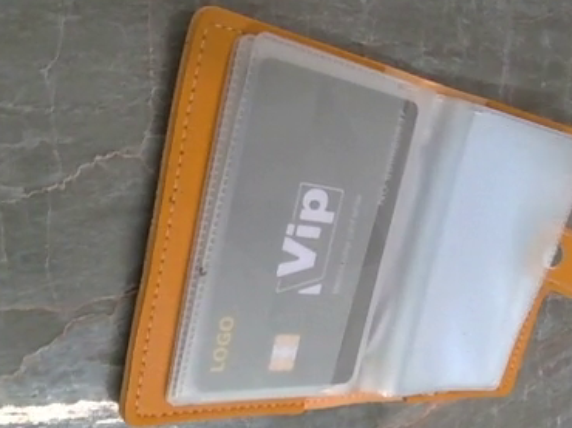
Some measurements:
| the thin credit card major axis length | 88 millimeters |
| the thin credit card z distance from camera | 157 millimeters |
